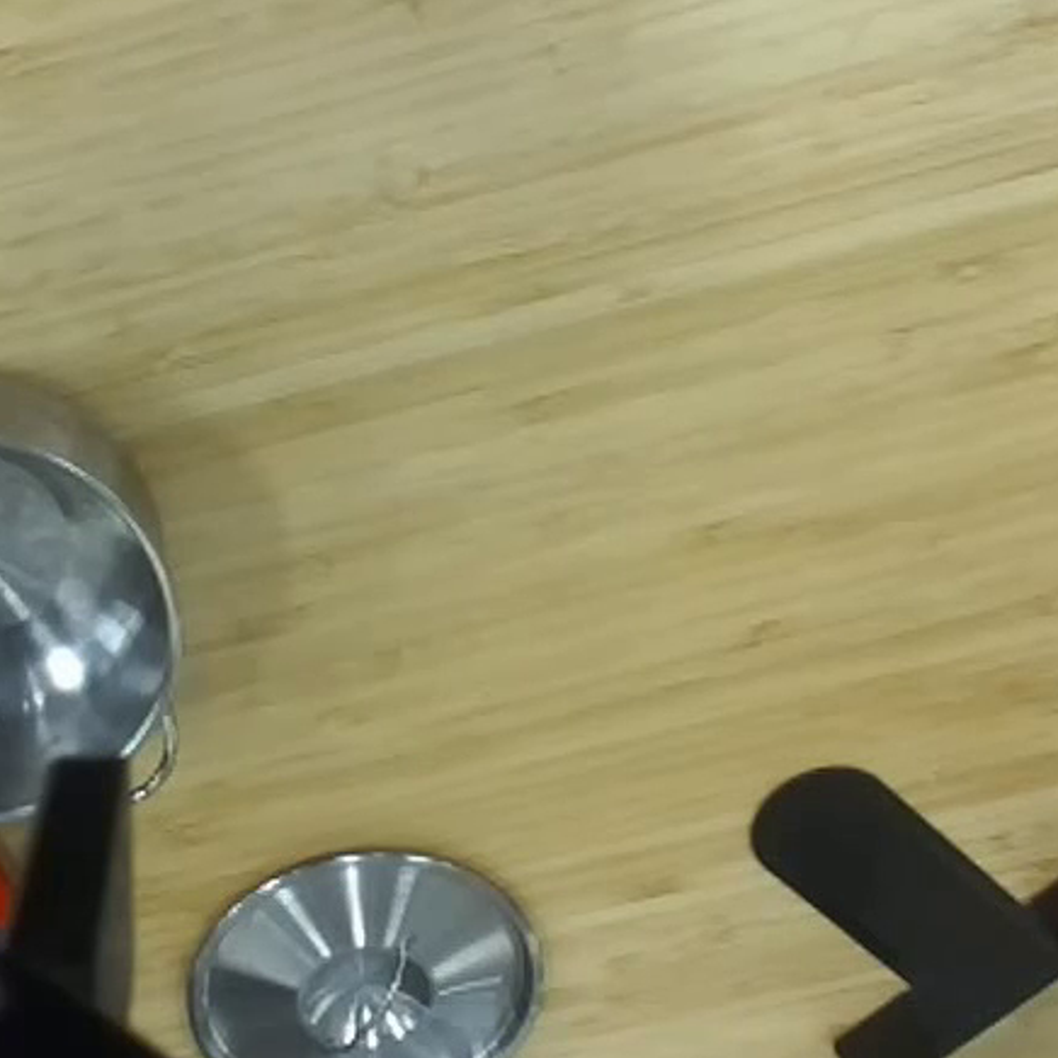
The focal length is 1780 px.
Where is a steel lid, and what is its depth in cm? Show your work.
Position in the image: (365, 979)
Opposite edges: (219, 920), (520, 1037)
Size in pixels = √((520 − 219)² + (1037 − 920)²) = 323 px
Real size ≈ 11.6 cm
Distance = focal length × real size / size in pixels = 1780 × 11.6 / 323 = 63.9 cm
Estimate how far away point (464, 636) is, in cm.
55.5
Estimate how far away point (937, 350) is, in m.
0.51
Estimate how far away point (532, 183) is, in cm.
48.2
